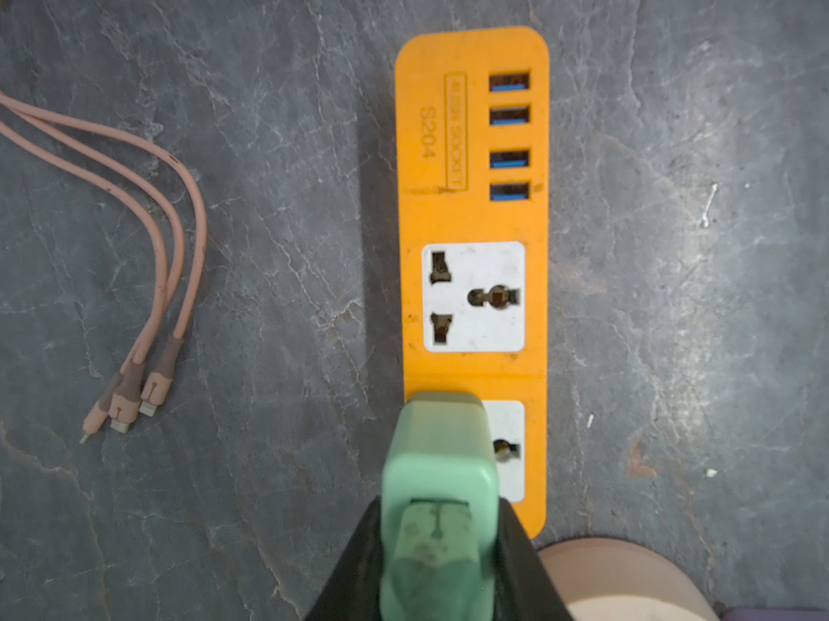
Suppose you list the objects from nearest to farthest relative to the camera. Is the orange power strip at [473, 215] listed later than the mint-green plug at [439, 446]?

Yes

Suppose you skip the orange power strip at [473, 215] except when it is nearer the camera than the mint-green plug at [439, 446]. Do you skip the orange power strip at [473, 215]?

Yes

